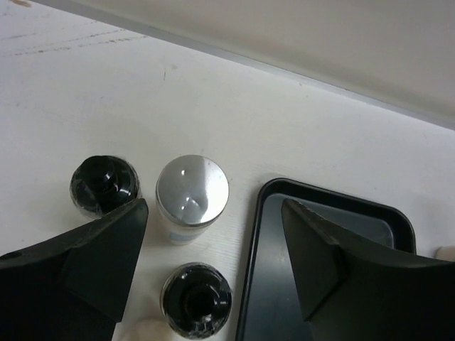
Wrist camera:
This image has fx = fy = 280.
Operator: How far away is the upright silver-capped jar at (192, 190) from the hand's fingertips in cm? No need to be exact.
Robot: 7 cm
